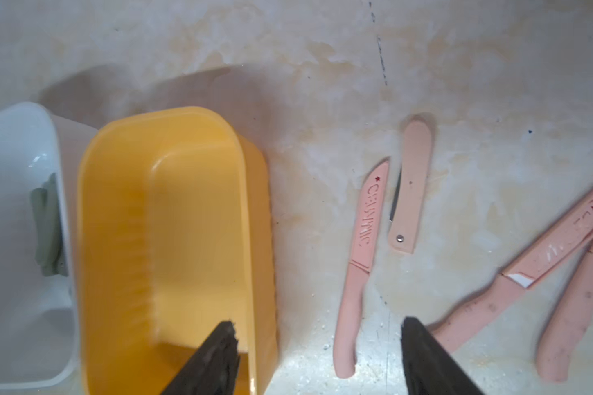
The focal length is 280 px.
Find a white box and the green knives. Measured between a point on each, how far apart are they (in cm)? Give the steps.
White box: pixel (3, 285), depth: about 31.0 cm
Green knives: pixel (46, 225), depth: about 32.7 cm
Difference across the image: about 6.9 cm
Depth difference = 32.7 - 31.0 = 1.7 cm
Total distance = sqrt(difference across the image^2 + depth difference^2) = sqrt(6.9^2 + 1.7^2) = 7.1 cm
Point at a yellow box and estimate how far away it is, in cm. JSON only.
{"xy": [183, 221], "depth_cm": 28.8}
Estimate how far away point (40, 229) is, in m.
0.343
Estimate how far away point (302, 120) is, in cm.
25.7
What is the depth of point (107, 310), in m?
0.255
